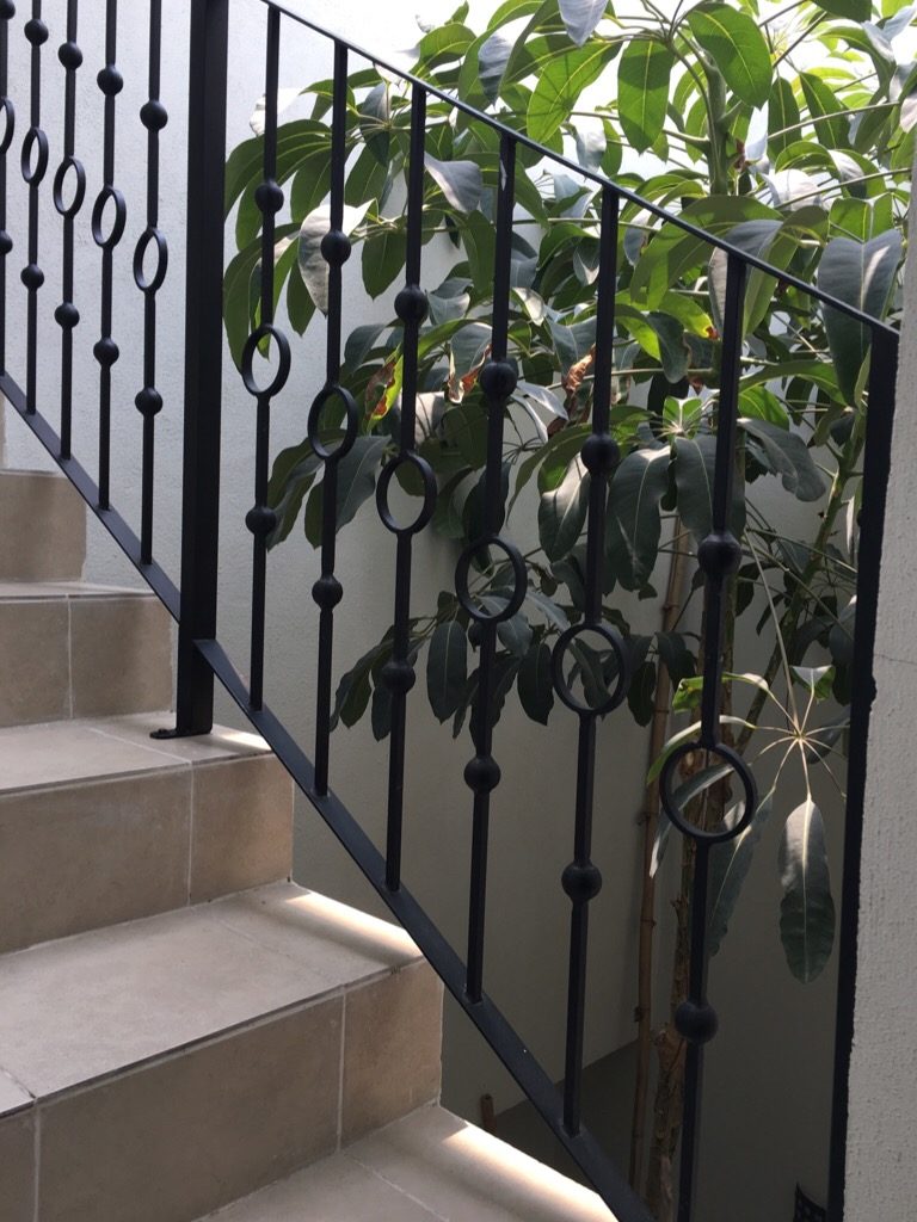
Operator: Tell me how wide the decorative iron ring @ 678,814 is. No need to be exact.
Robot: About 0.1 m
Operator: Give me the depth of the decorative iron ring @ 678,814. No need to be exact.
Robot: About 1.8 m
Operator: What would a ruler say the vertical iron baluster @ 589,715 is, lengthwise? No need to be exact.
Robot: About 1.0 m
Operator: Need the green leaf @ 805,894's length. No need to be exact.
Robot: About 0.2 m
